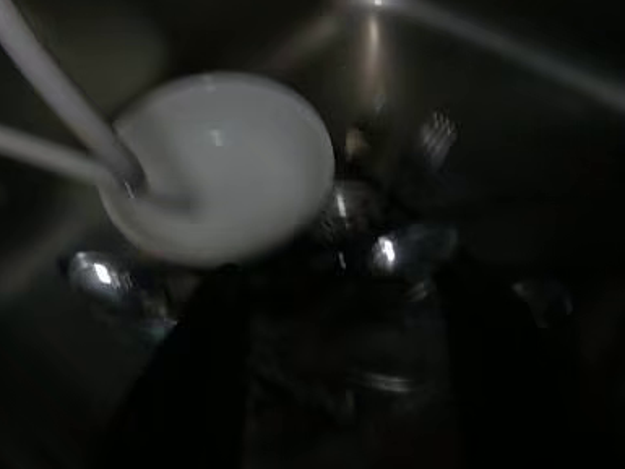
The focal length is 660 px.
Which one is deeper in the image, the spot at (398, 81) or the spot at (336, 430)? the spot at (398, 81)
Which one is deeper in the image, the spot at (533, 17) or the spot at (117, 78)? the spot at (533, 17)
Which one is deeper in the image, the spot at (500, 146) or the spot at (46, 325)? the spot at (500, 146)
